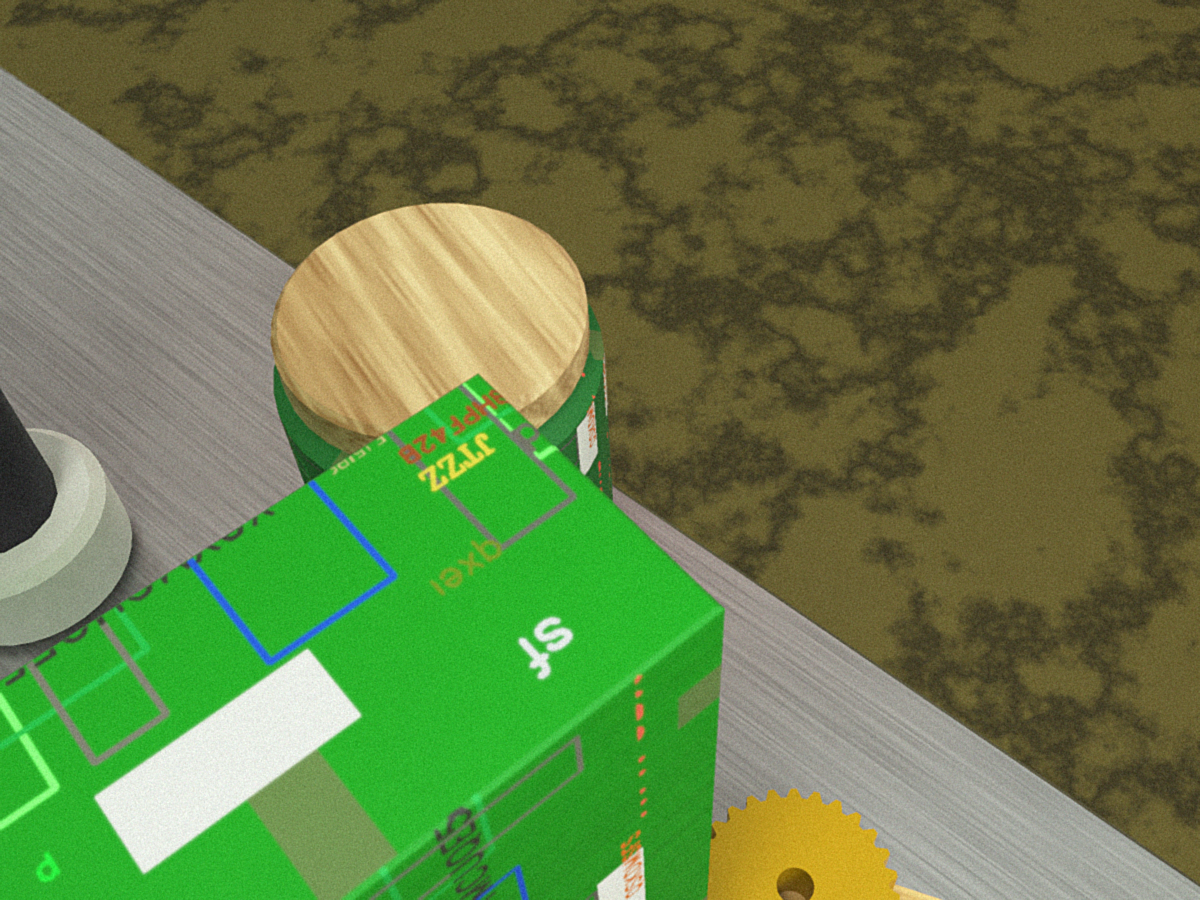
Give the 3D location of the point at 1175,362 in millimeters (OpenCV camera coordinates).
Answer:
(601, -91, 1435)

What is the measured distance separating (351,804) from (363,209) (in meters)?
1.50

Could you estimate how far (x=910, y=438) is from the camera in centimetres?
139.1

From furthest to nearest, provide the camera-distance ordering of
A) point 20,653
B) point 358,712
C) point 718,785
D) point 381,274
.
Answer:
point 20,653, point 718,785, point 381,274, point 358,712

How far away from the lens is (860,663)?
1.423 ft

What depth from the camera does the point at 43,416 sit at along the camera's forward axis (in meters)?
0.51

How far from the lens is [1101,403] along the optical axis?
1407 mm

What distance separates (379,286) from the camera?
355 mm

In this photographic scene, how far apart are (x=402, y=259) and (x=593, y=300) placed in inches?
46.01

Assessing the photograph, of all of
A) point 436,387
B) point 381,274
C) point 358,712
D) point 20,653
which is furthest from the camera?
point 20,653

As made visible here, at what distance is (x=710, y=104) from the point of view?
5.621ft

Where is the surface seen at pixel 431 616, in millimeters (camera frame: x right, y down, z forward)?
(-24, 24, 199)

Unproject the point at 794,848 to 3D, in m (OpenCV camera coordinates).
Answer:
(0.054, 0.110, 0.380)

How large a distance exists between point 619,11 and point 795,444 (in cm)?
75.0

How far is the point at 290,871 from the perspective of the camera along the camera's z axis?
0.583 feet

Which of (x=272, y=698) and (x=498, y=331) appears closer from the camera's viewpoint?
(x=272, y=698)

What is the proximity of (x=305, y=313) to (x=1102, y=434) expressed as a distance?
118.6 cm

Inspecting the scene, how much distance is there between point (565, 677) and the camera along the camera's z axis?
0.19m

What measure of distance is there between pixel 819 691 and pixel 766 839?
6.2 centimetres

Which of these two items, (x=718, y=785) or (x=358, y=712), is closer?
(x=358, y=712)

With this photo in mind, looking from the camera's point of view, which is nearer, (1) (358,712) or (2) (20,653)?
(1) (358,712)

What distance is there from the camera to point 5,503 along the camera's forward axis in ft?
1.37
